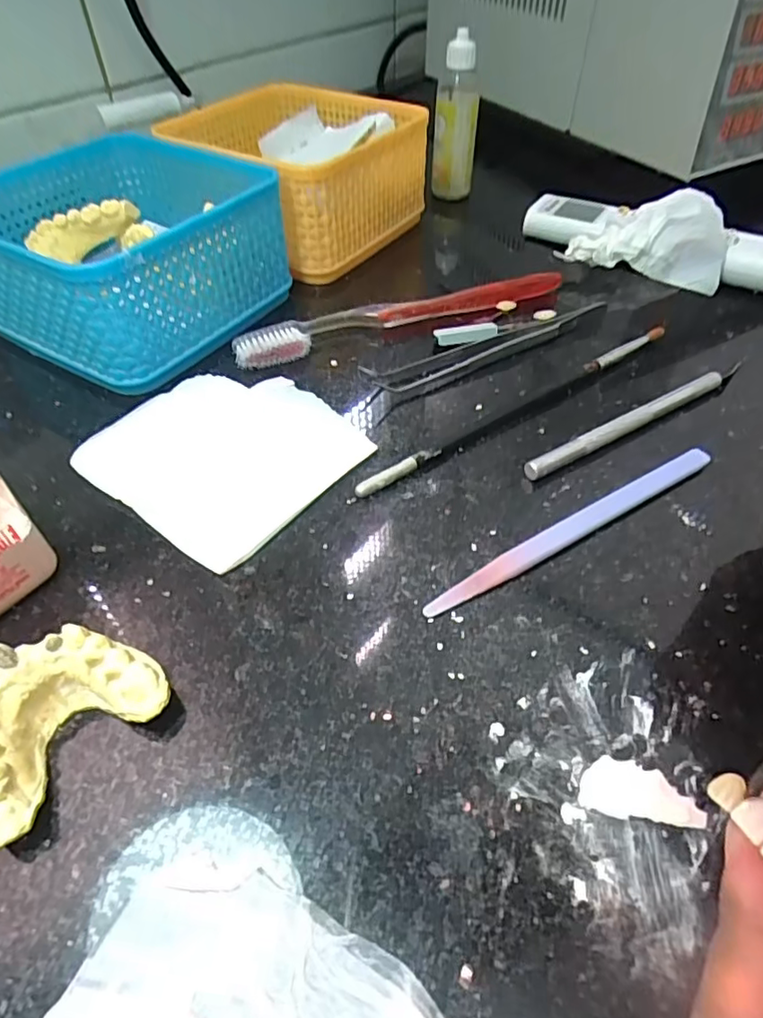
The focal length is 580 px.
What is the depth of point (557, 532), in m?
0.216
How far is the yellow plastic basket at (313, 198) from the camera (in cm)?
37.6
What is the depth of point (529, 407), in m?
0.262
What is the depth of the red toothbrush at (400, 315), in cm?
31.1
